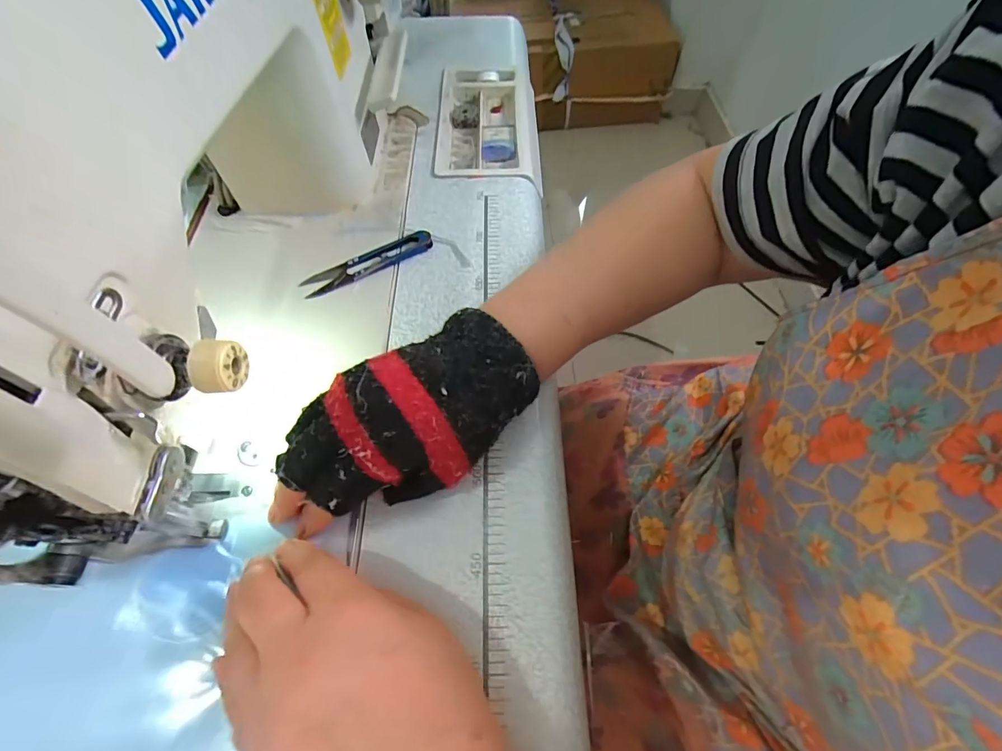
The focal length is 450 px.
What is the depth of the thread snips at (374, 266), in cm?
34.9
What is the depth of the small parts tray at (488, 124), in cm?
44.6
